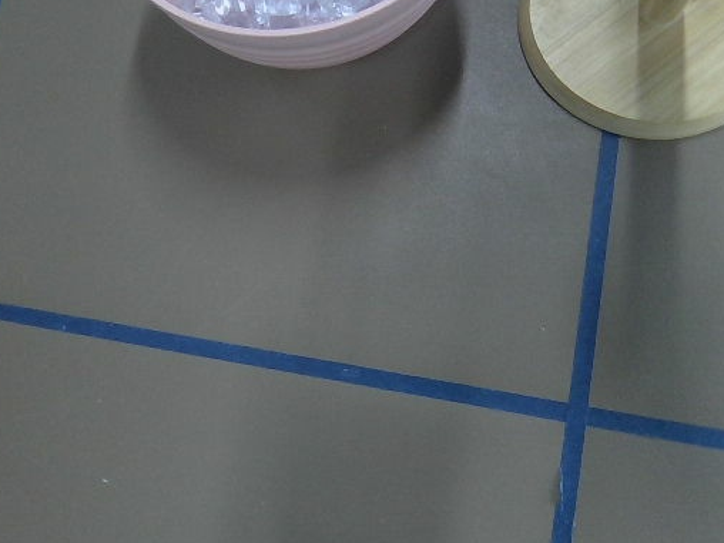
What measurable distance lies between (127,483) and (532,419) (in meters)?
0.220

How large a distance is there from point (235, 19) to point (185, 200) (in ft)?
0.349

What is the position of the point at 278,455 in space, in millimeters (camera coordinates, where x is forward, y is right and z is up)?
(355, -45, -99)

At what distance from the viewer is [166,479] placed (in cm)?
35.7

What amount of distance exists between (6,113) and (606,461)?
0.408 meters

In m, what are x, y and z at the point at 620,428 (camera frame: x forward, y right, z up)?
(0.342, 0.135, -0.082)

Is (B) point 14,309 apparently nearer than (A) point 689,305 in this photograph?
No

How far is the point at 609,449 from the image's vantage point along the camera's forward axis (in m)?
0.340

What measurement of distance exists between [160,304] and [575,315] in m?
0.232

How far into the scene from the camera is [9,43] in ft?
1.396

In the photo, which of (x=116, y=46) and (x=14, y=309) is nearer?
(x=14, y=309)

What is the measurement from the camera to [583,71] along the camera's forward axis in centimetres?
37.6

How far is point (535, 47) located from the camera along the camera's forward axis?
1.262 ft

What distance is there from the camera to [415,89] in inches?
15.48

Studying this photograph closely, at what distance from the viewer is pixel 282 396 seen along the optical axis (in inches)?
14.22

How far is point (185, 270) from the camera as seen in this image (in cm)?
38.2

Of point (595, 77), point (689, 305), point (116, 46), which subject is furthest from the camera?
point (116, 46)

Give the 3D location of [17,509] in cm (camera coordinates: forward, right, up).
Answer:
(36.1, -18.8, -13.0)

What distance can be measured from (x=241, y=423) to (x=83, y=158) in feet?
0.620

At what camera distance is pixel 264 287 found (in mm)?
375

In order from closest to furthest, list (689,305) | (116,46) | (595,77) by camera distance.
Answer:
(689,305), (595,77), (116,46)

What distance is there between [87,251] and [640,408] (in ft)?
1.055

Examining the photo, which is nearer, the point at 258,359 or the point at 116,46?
the point at 258,359
